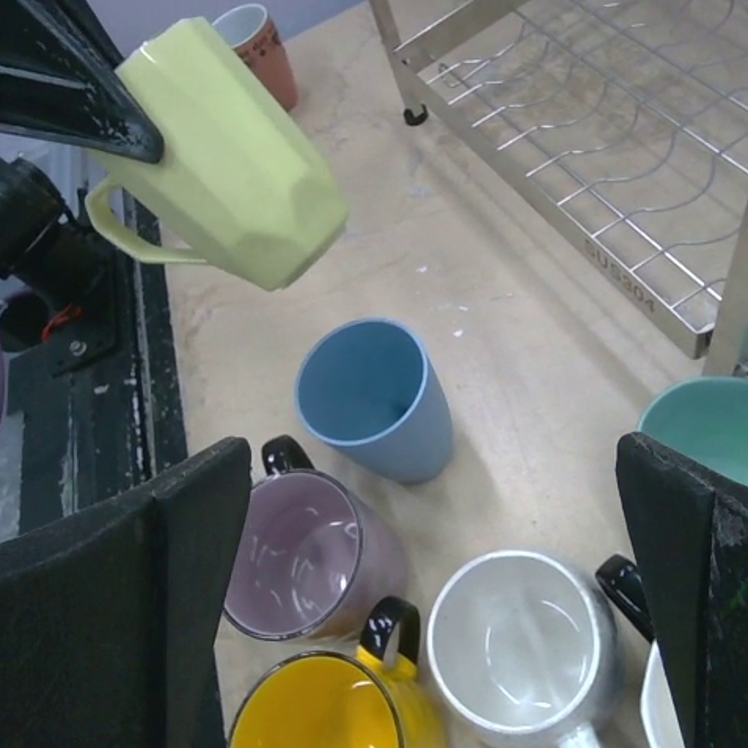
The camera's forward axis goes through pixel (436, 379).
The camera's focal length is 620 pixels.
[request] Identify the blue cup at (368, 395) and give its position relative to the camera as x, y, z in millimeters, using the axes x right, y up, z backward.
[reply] (-44, -11, -405)
